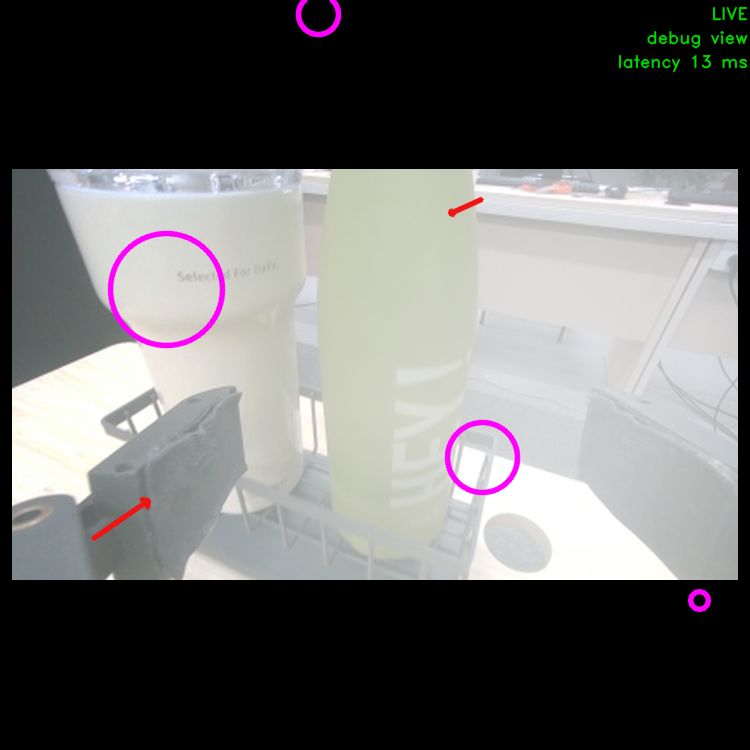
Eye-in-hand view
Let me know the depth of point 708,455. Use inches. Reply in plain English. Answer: Roughly 2.5 inches from the viewpoint.
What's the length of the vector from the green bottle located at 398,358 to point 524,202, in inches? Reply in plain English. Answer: About 51.1 inches, straight-line.
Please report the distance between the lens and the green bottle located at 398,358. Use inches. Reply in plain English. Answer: It's 5.5 inches away.
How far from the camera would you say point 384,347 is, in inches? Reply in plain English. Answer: About 5.4 inches.
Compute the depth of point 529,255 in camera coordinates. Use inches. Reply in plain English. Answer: Depth: 51.2 inches.
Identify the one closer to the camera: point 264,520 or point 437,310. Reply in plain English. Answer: Point 437,310, I think.
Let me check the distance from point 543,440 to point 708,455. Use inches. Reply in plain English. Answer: They're about 55.3 inches apart.
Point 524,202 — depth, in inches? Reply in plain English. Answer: Looks like 47.6 inches.
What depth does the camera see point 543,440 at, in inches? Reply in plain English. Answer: I'd say 52.5 inches.
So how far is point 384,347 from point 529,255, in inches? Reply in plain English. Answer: Around 53.0 inches, point to point.
